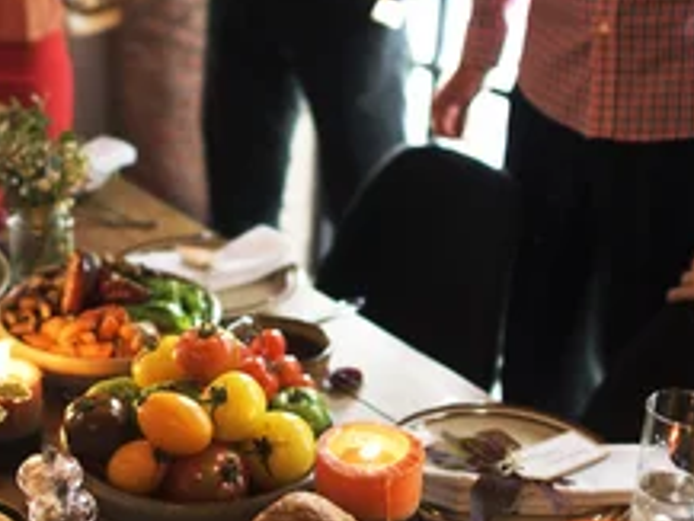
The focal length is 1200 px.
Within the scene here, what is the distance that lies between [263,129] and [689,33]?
1180 millimetres

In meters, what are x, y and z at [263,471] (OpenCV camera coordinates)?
(-0.08, 0.20, 1.16)

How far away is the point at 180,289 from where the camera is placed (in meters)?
1.51

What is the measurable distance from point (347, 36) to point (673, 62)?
0.86 meters

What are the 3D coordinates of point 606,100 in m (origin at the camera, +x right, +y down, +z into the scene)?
(0.41, -0.25, 1.94)

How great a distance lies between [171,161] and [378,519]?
9.94 ft

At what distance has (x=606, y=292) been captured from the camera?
80.4 inches

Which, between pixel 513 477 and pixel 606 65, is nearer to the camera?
pixel 513 477

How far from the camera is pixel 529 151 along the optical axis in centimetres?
214

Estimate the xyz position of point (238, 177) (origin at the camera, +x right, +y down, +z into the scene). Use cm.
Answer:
(-26, -20, 289)

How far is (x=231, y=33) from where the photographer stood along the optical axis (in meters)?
2.74

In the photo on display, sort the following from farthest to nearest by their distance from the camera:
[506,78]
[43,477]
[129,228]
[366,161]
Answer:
[506,78] → [366,161] → [129,228] → [43,477]

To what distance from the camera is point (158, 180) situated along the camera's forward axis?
13.5ft

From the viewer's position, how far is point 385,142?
8.86ft

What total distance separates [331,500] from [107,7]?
2.98 meters

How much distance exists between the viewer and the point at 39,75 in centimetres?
252

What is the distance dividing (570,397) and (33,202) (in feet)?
3.34

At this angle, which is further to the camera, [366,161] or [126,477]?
[366,161]

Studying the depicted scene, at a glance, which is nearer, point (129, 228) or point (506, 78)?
point (129, 228)

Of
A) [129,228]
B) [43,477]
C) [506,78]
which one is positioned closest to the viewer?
[43,477]

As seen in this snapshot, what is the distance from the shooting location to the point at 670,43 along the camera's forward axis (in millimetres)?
1907

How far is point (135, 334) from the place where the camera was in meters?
1.40

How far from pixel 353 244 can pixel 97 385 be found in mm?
801
